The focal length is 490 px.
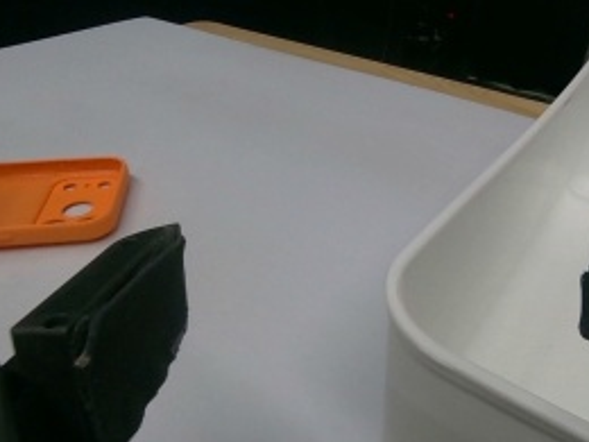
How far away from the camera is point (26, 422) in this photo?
0.218ft

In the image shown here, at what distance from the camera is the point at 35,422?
2.61 inches

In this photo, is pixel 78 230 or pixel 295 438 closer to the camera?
pixel 295 438

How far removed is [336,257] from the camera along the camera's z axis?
25.6 centimetres

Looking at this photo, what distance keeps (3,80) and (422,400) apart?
19.79 inches

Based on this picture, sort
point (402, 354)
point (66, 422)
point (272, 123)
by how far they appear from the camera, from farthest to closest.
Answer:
point (272, 123) > point (402, 354) > point (66, 422)

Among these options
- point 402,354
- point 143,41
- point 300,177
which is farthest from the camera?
point 143,41

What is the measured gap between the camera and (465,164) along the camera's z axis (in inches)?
13.23

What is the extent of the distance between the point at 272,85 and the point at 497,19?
1537 millimetres

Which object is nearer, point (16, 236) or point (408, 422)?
point (408, 422)

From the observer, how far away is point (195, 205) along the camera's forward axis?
29.9 centimetres

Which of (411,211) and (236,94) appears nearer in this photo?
(411,211)

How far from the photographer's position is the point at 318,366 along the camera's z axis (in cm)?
20.0

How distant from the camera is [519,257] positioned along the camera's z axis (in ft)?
0.799

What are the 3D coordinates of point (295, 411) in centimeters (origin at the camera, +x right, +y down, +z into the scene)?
(0.1, 7.1, 18.4)

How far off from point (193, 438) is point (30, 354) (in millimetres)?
129

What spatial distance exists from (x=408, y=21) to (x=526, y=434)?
69.88 inches

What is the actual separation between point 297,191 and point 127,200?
0.336ft

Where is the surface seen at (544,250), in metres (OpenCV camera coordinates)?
(0.135, 0.016, 0.255)

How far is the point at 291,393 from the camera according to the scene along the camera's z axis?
7.49 inches

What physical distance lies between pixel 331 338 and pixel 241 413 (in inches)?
1.96

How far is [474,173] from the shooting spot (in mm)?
326

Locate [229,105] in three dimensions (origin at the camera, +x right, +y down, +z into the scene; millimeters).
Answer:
(-53, -98, 424)
